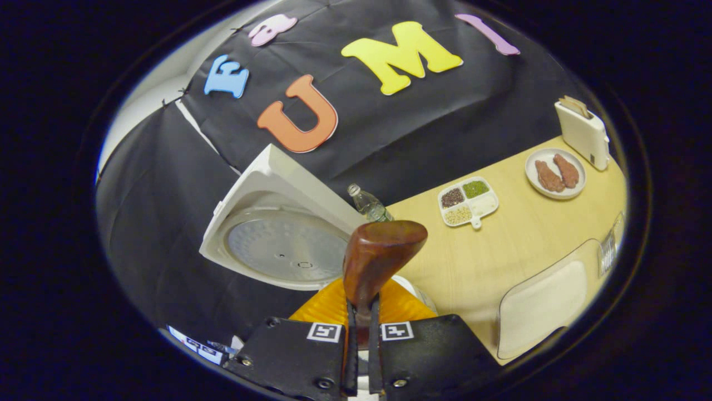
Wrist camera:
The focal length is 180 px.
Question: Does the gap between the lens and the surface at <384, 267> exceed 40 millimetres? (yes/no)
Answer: yes

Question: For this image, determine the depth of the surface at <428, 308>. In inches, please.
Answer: 3.2 inches

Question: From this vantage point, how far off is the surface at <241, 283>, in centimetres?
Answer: 75.2 centimetres

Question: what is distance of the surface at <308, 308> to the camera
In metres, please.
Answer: 0.085 metres

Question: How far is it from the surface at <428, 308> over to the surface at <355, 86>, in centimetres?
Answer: 65.7 centimetres

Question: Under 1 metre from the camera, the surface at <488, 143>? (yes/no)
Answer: yes

